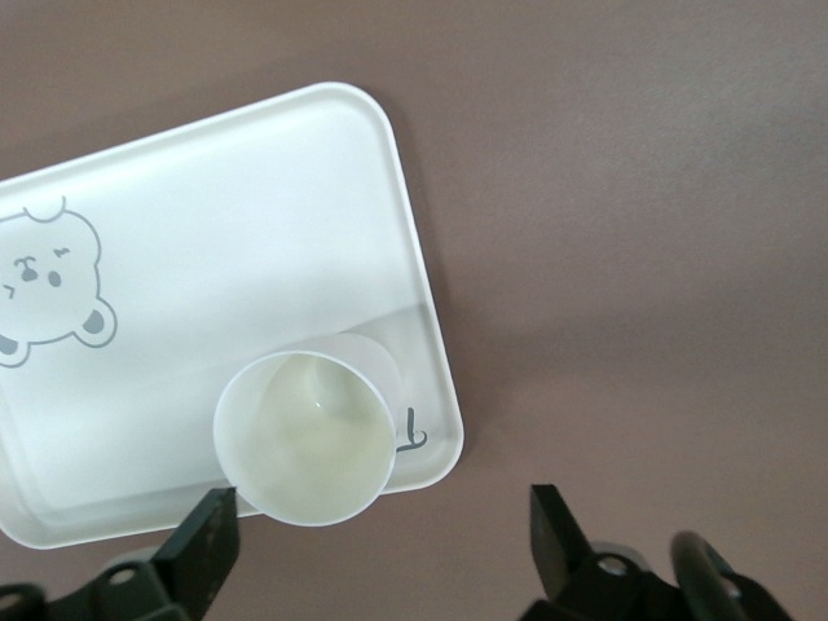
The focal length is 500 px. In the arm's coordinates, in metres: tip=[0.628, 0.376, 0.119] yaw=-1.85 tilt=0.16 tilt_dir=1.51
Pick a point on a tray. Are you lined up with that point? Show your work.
Tray: pixel (168, 258)
Going straight down, the gripper lands at: (426, 390)
Gap right in the picture ≈ -0.147 m
Gap up in the picture ≈ 0.073 m
Picture right, in the arm's axes = (cos(yaw), sin(yaw)) = (cos(-1.85), sin(-1.85)) = (-0.276, -0.961)
Picture up, in the arm's axes = (-sin(yaw), cos(yaw)) = (0.961, -0.276)
Move = gap right × picture right + gap up × picture up = -0.147 × (-0.276, -0.961) + 0.073 × (0.961, -0.276) = (0.111, 0.121) m
New position = tip + move = (0.628, 0.376) + (0.111, 0.121) = (0.739, 0.497) m
Length of the move = √(0.111² + 0.121²) = 0.164 m
Lined up (within 0.02 m)? 0.164 ≥ 0.02, so no
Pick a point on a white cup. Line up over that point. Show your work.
White cup: pixel (305, 417)
Going straight down, the gripper lands at: (426, 390)
Gap right in the picture ≈ -0.067 m
Gap up in the picture ≈ -0.015 m
Picture right, in the arm's axes = (cos(yaw), sin(yaw)) = (cos(-1.85), sin(-1.85)) = (-0.276, -0.961)
Picture up, in the arm's axes = (-sin(yaw), cos(yaw)) = (0.961, -0.276)
Move = gap right × picture right + gap up × picture up = -0.067 × (-0.276, -0.961) + (-0.015) × (0.961, -0.276) = (0.004, 0.069) m
New position = tip + move = (0.628, 0.376) + (0.004, 0.069) = (0.632, 0.445) m
Length of the move = √(0.004² + 0.069²) = 0.069 m
Lined up to begin with (within 0.02 m)? 0.069 ≥ 0.02, so no
